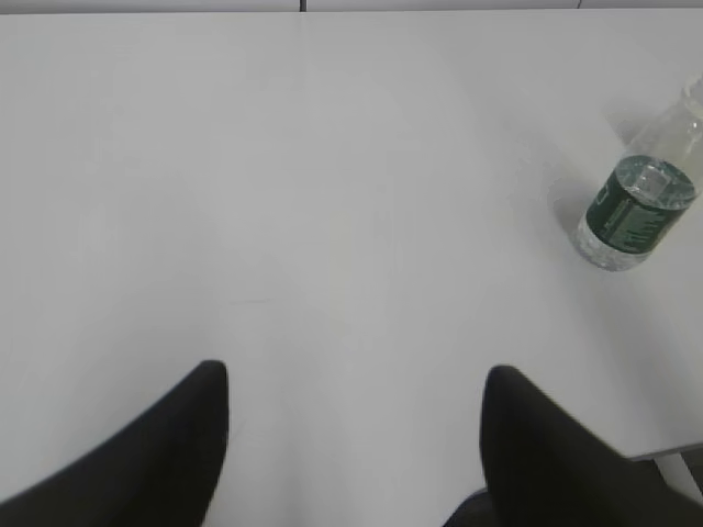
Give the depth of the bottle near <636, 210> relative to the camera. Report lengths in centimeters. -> ~38.7 centimetres
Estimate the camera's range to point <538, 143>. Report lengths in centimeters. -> ~54.0 centimetres
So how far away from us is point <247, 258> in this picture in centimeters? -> ~42.5 centimetres
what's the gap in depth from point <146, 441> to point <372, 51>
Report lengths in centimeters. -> ~54.0 centimetres
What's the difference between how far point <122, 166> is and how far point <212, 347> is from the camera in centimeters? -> ~10.2 centimetres
